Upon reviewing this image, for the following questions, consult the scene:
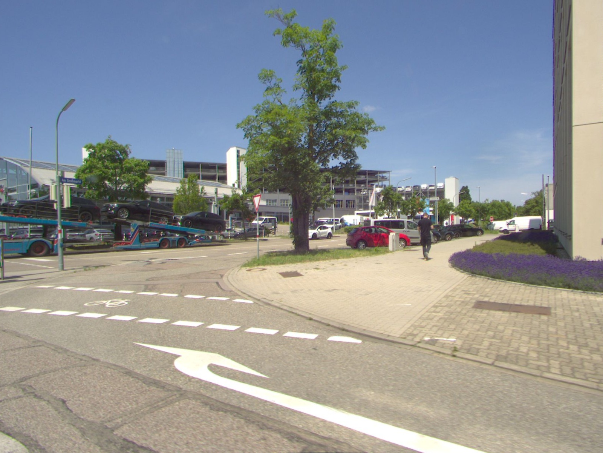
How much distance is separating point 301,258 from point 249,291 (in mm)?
6454

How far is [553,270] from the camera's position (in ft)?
27.3

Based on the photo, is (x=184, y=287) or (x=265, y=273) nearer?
(x=184, y=287)

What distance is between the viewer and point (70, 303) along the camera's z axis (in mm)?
8234

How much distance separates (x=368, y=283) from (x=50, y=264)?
48.7ft

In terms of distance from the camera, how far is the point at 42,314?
714 centimetres

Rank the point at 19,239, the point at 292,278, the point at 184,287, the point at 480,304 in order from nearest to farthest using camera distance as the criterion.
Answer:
the point at 480,304 < the point at 184,287 < the point at 292,278 < the point at 19,239

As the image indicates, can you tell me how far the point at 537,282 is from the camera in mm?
8164

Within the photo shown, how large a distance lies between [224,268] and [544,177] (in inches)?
2510

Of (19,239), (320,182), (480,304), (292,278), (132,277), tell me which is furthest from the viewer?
(19,239)

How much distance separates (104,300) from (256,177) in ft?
39.0

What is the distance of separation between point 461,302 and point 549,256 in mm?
5829

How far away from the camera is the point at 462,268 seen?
10621 millimetres

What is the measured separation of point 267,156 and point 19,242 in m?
15.0

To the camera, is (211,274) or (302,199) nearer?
(211,274)

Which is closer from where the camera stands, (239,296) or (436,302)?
(436,302)

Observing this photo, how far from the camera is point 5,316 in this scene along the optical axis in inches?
277

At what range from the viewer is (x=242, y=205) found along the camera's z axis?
37531mm

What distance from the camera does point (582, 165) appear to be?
10492 mm

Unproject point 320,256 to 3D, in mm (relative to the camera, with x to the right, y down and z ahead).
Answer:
(856, 1286, 16598)

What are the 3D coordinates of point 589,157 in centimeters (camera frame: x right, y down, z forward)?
(843, -195, 1041)

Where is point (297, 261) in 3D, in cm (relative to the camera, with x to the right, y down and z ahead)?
(-16, 140, 1571)

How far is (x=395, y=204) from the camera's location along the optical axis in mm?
64005
